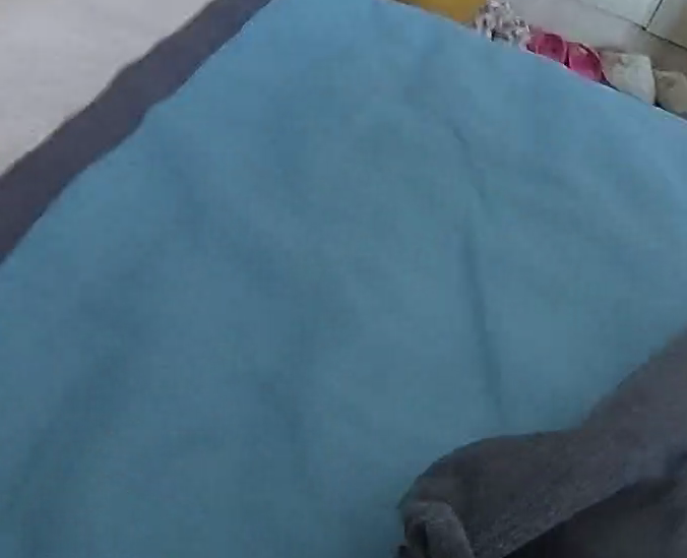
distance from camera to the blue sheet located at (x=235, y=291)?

I'd estimate 24 cm.

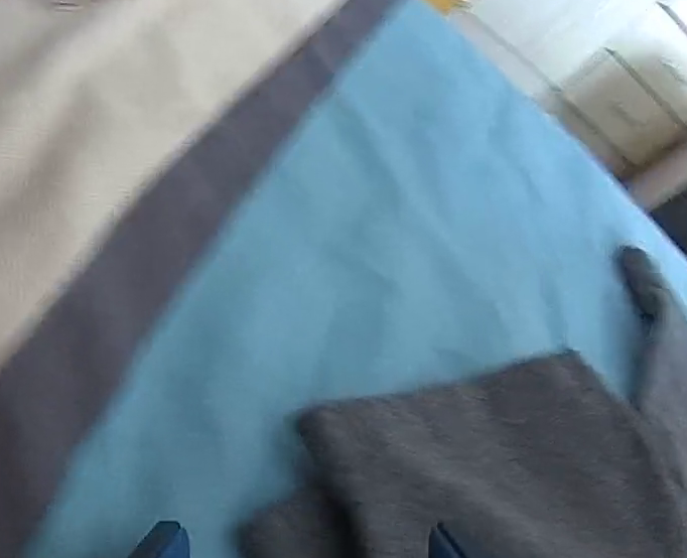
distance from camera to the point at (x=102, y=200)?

I'd estimate 20 cm.

